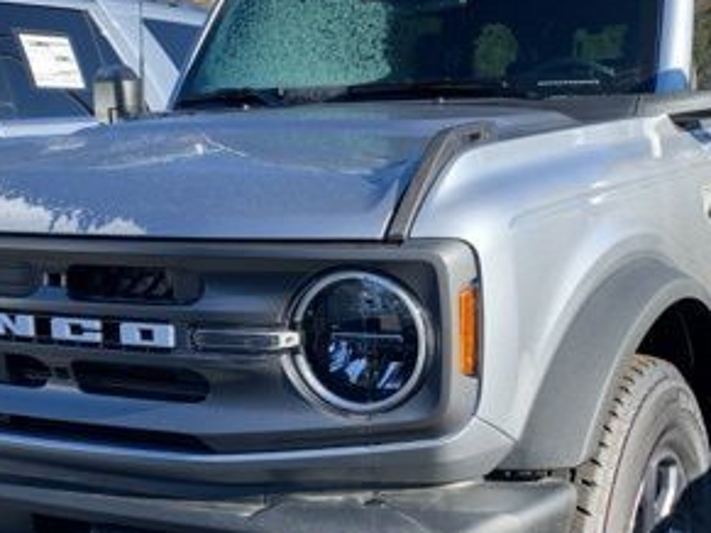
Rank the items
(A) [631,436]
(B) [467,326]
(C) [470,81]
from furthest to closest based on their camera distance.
(C) [470,81], (A) [631,436], (B) [467,326]

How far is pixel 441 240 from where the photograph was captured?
201 centimetres

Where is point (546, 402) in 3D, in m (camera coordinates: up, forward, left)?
(-0.24, 2.18, -0.34)

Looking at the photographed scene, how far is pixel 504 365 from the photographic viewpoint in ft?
6.86

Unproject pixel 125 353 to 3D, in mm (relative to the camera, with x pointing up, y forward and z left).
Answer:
(-154, 2192, 407)

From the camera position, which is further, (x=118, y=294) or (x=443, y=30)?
(x=443, y=30)

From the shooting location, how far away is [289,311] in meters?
2.07

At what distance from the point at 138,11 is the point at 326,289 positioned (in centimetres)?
408

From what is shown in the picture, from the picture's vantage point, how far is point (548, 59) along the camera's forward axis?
339 cm

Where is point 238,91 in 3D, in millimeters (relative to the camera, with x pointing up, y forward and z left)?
(519, 3738, 350)

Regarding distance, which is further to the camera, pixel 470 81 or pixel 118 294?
pixel 470 81

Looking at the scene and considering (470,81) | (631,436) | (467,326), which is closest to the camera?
(467,326)

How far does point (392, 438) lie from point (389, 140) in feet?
2.32

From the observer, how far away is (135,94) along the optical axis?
13.8ft

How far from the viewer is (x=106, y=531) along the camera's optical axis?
7.03 ft

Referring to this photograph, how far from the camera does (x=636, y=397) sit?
8.16 ft

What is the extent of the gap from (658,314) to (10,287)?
1.29 m

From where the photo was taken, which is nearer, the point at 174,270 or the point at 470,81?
the point at 174,270

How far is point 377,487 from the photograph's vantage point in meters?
2.06

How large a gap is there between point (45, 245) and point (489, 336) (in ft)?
2.66

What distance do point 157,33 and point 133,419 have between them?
13.1 ft

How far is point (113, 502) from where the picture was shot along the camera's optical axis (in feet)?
7.05

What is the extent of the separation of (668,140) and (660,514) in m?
0.90
